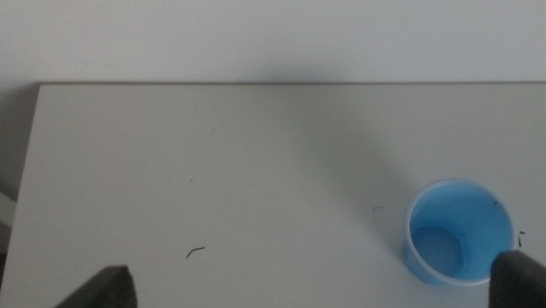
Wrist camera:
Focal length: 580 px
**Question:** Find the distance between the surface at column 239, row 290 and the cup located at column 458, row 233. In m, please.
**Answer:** distance from the surface at column 239, row 290 to the cup located at column 458, row 233 is roughly 0.176 m

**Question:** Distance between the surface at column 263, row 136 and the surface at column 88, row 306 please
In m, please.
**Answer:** Taking depth into account, the surface at column 263, row 136 and the surface at column 88, row 306 are 0.402 m apart.

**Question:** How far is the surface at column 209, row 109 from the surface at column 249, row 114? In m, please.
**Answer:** Measured point to point, the surface at column 209, row 109 and the surface at column 249, row 114 are 0.035 m apart.

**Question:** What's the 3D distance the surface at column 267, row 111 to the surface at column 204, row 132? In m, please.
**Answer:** distance from the surface at column 267, row 111 to the surface at column 204, row 132 is roughly 0.057 m

